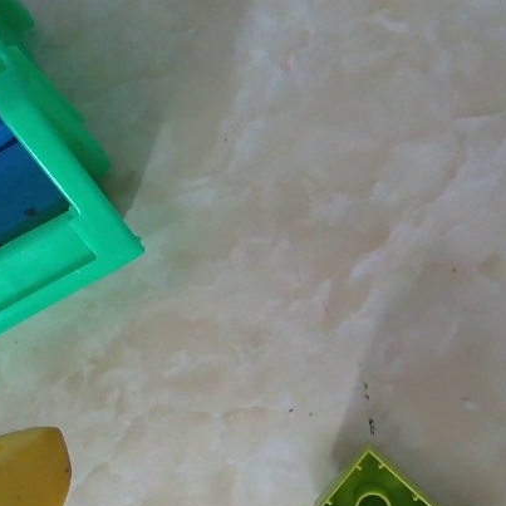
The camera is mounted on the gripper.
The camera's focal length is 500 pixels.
Which direction, right or left, takes the gripper closer to the R-side green bin at pixel column 26, row 280?
(A) right
(B) left
B
moving the gripper 22 centimeters forward: do the fingertips end up past the R-side green bin at pixel column 26, row 280?
(A) No
(B) Yes
B
